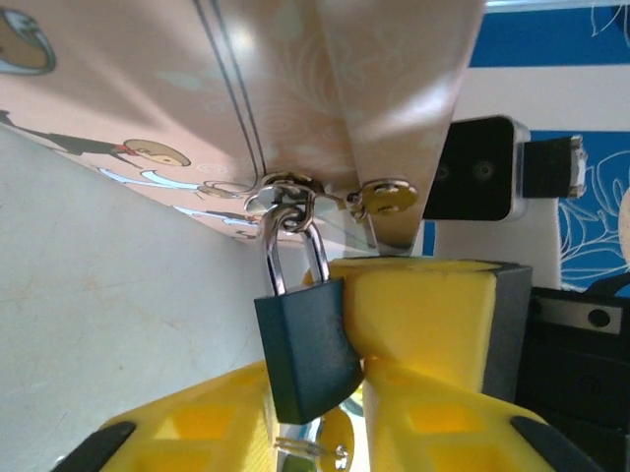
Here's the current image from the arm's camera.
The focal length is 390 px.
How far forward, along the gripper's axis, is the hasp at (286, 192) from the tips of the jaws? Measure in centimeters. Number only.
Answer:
1.0
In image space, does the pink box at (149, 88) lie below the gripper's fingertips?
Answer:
no
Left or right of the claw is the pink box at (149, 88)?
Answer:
left
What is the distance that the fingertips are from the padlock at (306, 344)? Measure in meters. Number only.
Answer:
0.017
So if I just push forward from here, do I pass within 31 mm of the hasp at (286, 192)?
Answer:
no
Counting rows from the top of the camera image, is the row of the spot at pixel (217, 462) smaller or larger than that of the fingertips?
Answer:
larger
